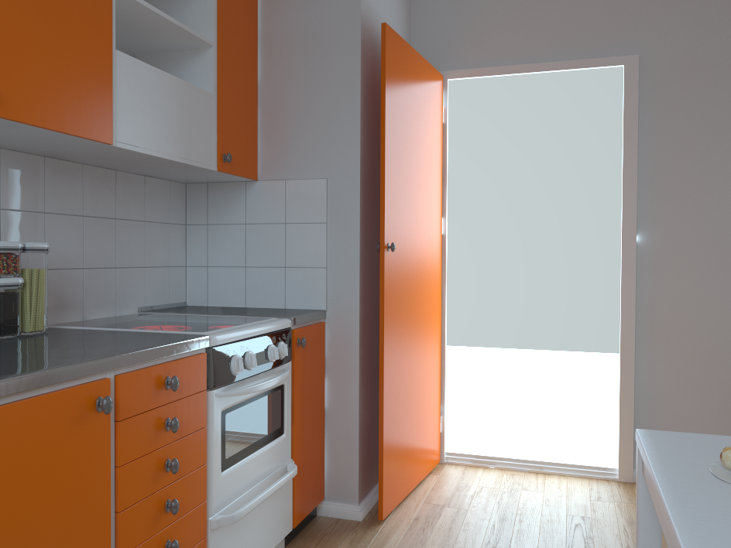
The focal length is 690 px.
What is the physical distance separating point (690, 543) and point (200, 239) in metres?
2.53

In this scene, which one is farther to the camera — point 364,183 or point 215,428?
point 364,183

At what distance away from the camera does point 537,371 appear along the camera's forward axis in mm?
13210

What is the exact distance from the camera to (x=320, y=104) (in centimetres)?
285

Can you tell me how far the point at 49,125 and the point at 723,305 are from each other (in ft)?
9.76

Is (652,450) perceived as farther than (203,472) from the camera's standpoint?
No

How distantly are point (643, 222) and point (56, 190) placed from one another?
2626 mm

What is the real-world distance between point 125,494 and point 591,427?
27.1 feet

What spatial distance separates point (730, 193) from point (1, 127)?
3047 millimetres

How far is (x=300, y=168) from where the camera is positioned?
2.88 metres

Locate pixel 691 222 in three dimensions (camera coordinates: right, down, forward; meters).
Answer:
(1.54, -0.24, 3.31)

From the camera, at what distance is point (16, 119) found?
1625 mm

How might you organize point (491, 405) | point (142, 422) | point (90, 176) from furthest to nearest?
point (491, 405) > point (90, 176) > point (142, 422)

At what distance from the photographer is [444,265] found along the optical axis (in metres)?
3.62

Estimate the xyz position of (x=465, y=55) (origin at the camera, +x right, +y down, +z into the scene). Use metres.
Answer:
(0.52, -1.14, 3.59)

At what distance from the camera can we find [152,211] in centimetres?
280

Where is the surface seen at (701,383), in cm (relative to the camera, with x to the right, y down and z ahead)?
(158, 52, 332)

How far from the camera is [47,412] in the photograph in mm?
1314

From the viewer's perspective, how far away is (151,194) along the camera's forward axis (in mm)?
2785

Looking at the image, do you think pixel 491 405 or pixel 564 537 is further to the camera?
pixel 491 405

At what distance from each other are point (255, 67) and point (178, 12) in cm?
41

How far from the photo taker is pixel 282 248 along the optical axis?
115 inches

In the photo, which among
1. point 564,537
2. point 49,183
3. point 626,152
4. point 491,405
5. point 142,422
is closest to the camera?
point 142,422
